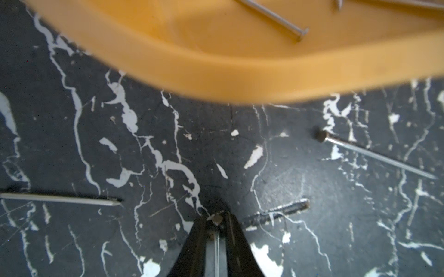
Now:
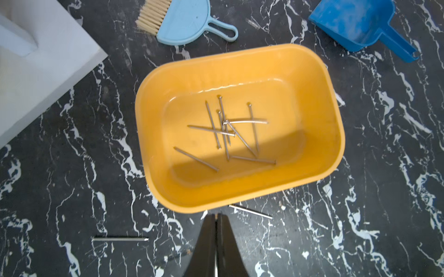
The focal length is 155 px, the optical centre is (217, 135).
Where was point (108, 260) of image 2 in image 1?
[42, 237]
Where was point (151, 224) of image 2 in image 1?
[126, 170]
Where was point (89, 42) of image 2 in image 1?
out of view
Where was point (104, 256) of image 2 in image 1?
[33, 228]
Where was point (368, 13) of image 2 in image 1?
out of view
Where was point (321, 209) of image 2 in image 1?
out of view
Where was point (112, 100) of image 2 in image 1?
out of view
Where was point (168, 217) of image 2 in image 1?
[165, 158]
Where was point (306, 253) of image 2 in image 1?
out of view
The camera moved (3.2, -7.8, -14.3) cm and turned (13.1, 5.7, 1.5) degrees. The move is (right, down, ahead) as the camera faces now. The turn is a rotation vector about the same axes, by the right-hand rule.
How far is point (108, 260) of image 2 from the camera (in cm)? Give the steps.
Match in image 1: (42, 237)
Lens distortion: small, but non-square pixels can throw off triangulation
Depth by eye ≈ 21.4 cm
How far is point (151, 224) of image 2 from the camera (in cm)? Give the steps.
Match in image 1: (126, 170)
Lens distortion: small, but non-square pixels can throw off triangulation
Depth by eye ≈ 22.4 cm
